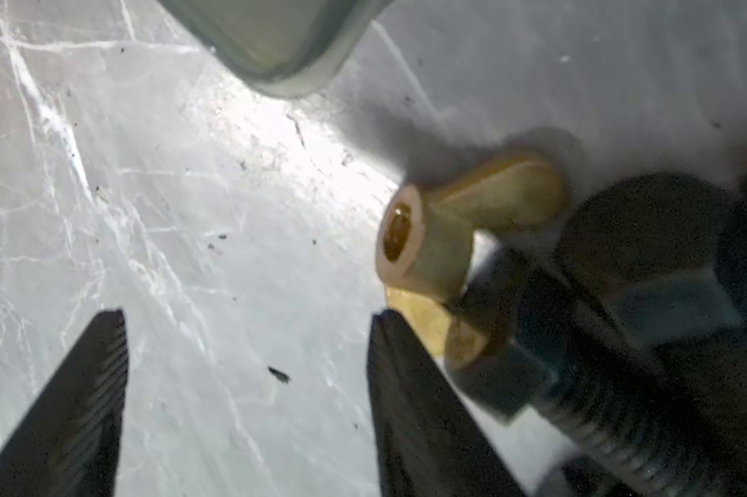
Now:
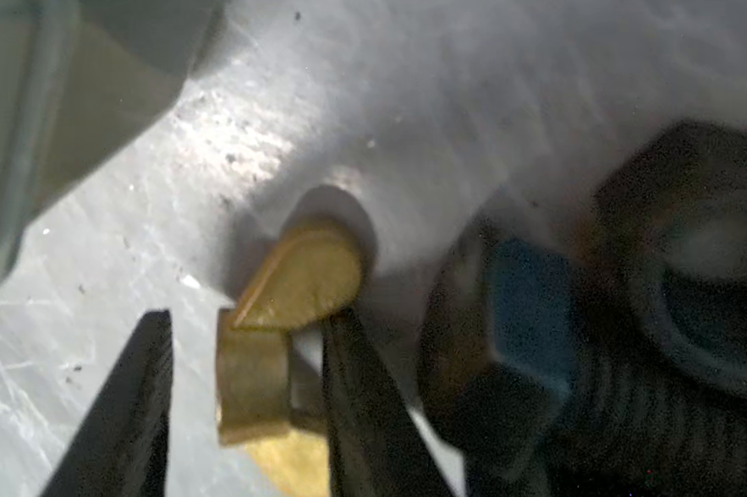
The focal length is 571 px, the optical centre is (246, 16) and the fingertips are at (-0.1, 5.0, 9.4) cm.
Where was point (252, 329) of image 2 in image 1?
[449, 221]
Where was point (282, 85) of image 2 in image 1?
[484, 0]
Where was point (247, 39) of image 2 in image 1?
out of view
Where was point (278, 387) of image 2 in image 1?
[461, 269]
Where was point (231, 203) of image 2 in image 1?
[412, 100]
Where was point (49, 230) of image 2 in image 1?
[225, 112]
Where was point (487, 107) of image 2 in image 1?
[687, 36]
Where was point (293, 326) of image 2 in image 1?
[489, 224]
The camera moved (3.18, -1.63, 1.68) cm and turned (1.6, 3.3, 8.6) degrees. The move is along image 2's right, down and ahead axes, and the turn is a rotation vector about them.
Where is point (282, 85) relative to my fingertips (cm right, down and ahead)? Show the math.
Match in image 1: (484, 0)
Lens distortion: small
With the camera's turn undone = (484, 0) rotated by (-1.6, -3.3, -8.6) degrees = (442, -16)
Shift in x = 442 - 282 = 160 px
Pixels from centre = 442 - 246 = 196 px
Depth = (focal length * move right - pixels from centre * move ahead) / shift = (571 * 3.18 - 196 * 1.68) / 160 = (1815.78 - 329.28) / 160 = 1486.5 / 160 = 9.3 cm
Right of the camera = (x - centre x) * depth / focal length = (282 - 246) * 9.3 / 571 = 0.6 cm
Down from the camera = (y - centre y) * depth / focal length = (85 - 16) * 9.3 / 571 = 1.1 cm
From the fingertips = (right, down, depth) - fingertips = (0.6, 1.1, 9.3) - (-0.1, 5.0, 9.4) = (0.7, -3.9, -0.1) cm
Between the fingers? no
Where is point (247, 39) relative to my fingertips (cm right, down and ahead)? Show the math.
Match in image 1: out of view, so can't triangulate
Estimated depth: about 9.2 cm
Right of the camera = (x - centre x) * depth / focal length = (247 - 246) * 9.2 / 571 = 0.0 cm
Down from the camera = (y - centre y) * depth / focal length = (39 - 16) * 9.2 / 571 = 0.4 cm
From the fingertips = (right, down, depth) - fingertips = (0.0, 0.4, 9.2) - (-0.1, 5.0, 9.4) = (0.1, -4.6, -0.2) cm
Between the fingers? no
